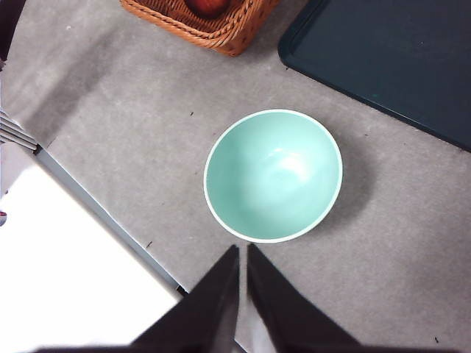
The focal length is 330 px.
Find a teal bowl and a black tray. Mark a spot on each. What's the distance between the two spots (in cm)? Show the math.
Teal bowl: pixel (274, 168), depth ≈ 33.8 cm
Black tray: pixel (396, 55), depth ≈ 33.3 cm
Difference in the image plane ≈ 16.6 cm
Depth difference = 33.8 − 33.3 = 0.5 cm
Distance = √(difference in the image plane² + depth difference²) = √(16.6² + 0.5²) = 16.6 cm
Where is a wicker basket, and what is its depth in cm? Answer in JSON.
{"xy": [229, 33], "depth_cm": 33.6}
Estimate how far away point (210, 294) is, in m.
0.085
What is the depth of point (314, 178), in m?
0.318
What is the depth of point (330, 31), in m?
0.368
